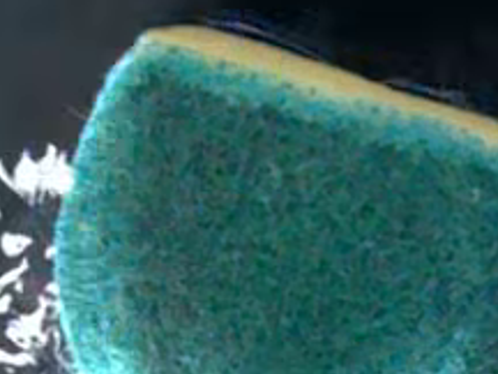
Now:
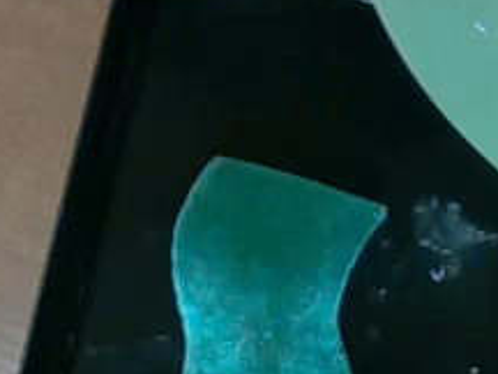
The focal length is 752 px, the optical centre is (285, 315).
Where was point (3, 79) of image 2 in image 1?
out of view
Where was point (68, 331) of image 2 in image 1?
out of view
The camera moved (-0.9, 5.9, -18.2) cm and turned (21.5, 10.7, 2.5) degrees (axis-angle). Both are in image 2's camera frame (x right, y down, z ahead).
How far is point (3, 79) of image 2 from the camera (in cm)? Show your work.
Same point in image 1: out of view, so can't triangulate
Depth by eye ≈ 28.5 cm
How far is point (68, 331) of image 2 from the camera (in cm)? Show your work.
Same point in image 1: out of view, so can't triangulate
Depth by eye ≈ 28.0 cm
